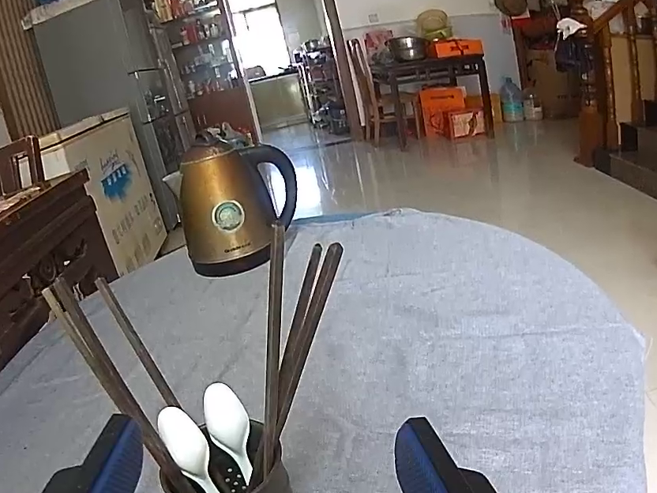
Hit the brass-coloured kettle @ (227, 205) from its left side, as seen in the image: would it move toward the picture's middle? Answer: yes
With +z pointing forward from the camera, does the spoon @ (183, 437) have the lesser z coordinate compared with the brass-coloured kettle @ (227, 205)? Answer: yes
After spinning the image half a turn, is the spoon @ (183, 437) on the right-hand side? Answer: yes
